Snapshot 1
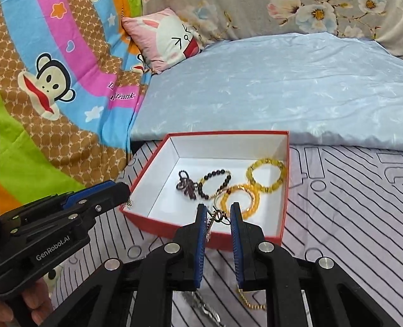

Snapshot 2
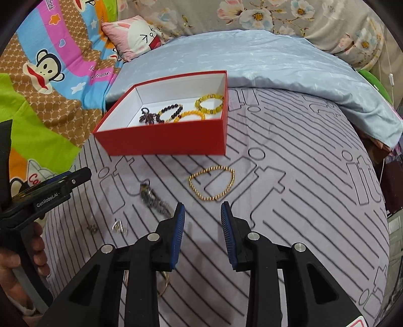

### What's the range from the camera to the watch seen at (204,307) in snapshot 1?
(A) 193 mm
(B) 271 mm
A

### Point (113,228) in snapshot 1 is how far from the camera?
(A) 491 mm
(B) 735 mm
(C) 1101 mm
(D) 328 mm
D

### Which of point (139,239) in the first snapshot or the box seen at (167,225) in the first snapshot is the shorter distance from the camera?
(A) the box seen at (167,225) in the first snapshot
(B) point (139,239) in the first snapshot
A

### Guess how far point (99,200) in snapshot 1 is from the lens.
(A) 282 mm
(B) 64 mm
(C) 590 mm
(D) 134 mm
D

